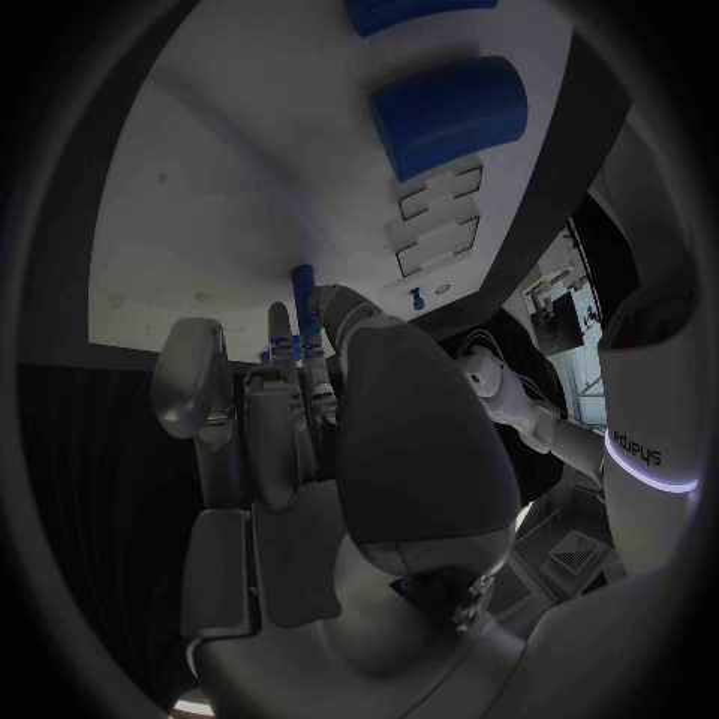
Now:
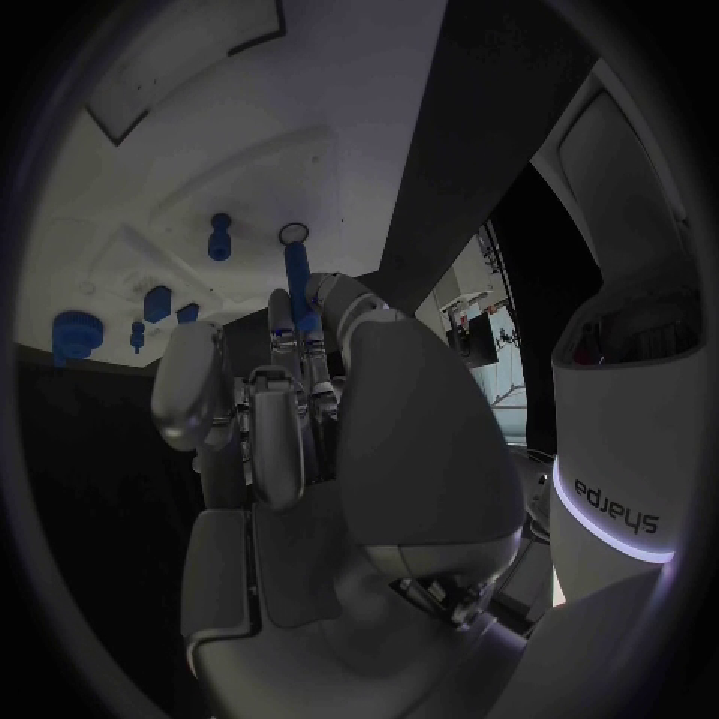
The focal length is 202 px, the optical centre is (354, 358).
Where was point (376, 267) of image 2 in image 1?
[478, 288]
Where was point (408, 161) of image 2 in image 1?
[500, 245]
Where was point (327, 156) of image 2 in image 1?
[467, 258]
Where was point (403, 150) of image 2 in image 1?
[499, 243]
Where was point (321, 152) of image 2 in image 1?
[465, 258]
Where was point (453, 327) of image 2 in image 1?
[537, 310]
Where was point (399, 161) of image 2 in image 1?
[496, 247]
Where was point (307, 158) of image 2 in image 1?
[459, 261]
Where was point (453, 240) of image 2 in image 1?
[527, 263]
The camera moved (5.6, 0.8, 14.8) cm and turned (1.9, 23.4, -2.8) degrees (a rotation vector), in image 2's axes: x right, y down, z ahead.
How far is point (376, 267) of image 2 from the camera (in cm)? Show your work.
Match in image 1: (478, 288)
Lens distortion: too large to triangulate
Estimated depth ≈ 23.7 cm
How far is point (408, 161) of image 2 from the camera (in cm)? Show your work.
Match in image 1: (500, 245)
Lens distortion: too large to triangulate
Estimated depth ≈ 10.7 cm
